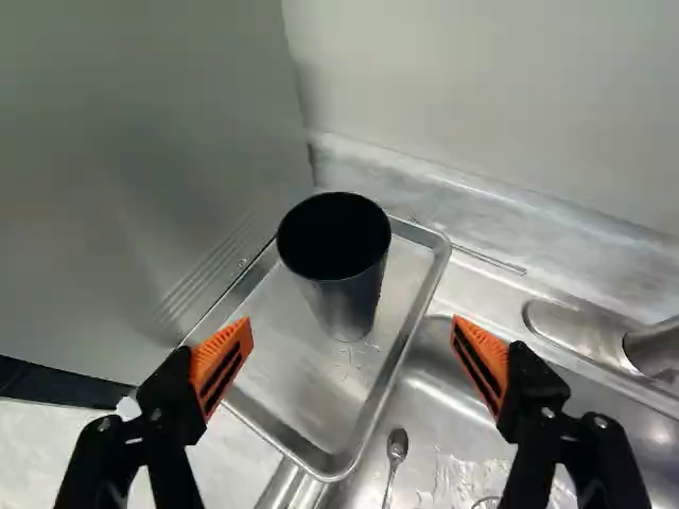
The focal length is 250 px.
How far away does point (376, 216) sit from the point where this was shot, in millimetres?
210 mm
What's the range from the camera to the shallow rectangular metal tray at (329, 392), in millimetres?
282 mm
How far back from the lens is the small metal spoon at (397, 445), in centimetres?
42.4 cm
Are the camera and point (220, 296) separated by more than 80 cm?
no
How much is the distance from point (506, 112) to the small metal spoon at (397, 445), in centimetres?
49.8 cm
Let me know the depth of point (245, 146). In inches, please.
10.5 in
